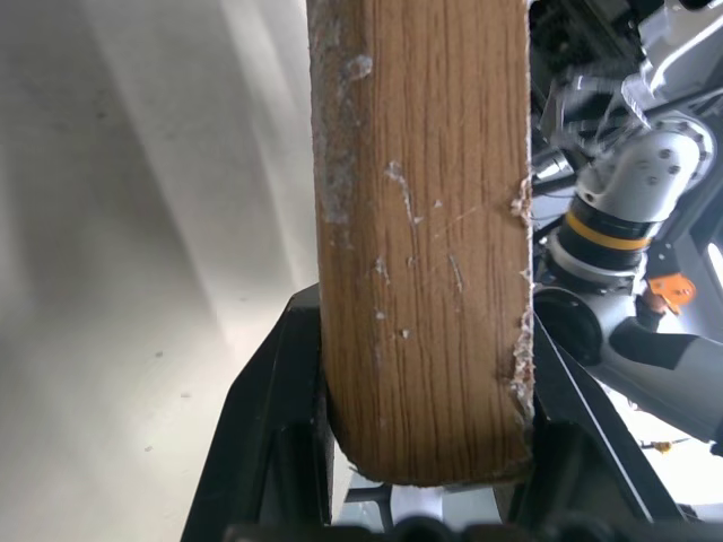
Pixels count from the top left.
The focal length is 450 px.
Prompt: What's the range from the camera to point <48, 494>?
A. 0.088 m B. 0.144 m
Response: A

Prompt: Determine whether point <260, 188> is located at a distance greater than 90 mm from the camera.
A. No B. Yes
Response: B

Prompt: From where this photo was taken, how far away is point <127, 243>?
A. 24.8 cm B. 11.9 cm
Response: B

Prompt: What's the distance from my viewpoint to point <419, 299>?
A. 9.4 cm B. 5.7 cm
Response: B

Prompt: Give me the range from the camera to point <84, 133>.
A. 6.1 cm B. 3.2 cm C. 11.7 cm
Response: C

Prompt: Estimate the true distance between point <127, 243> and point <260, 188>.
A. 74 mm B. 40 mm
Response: A

